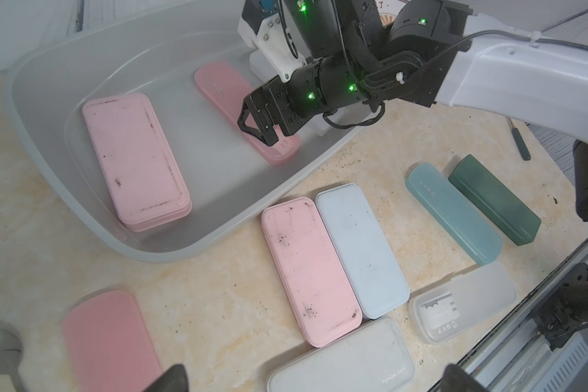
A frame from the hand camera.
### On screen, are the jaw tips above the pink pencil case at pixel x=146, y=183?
no

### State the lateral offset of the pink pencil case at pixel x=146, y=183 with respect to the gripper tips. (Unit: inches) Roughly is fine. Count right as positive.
-8

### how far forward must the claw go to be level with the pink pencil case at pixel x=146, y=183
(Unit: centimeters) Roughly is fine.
27

